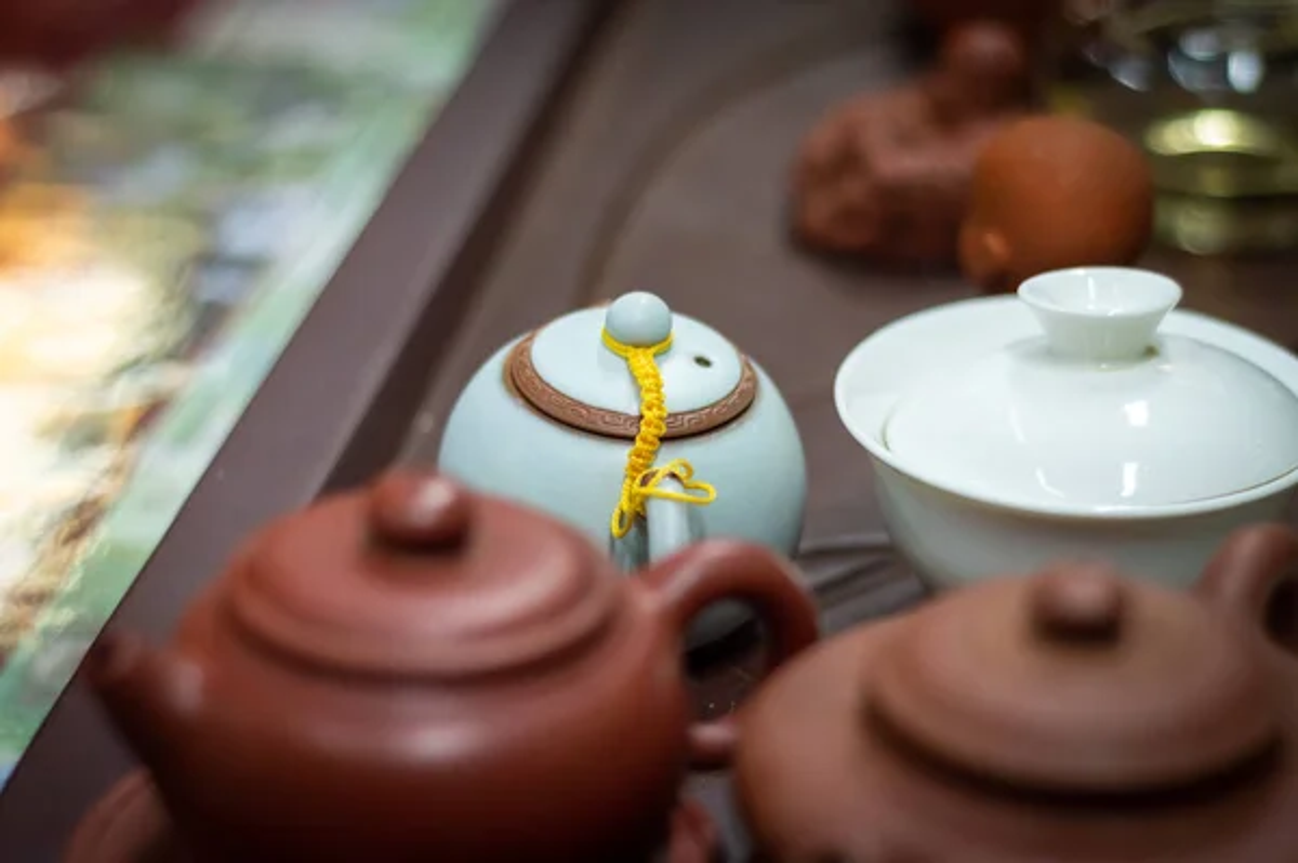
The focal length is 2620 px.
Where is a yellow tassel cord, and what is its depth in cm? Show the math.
Position in the image: (650, 444)
Endpoints: (641, 349), (643, 513)
Span in the image = √((643 - 641)² + (513 - 349)²) = 164 px
Real span ≈ 3.6 cm
Depth = focal length × real span / span in the image = 2620 × 3.6 / 164 = 57.5 cm
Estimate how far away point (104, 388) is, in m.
0.725
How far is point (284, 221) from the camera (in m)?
0.846
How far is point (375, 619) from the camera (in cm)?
45.9
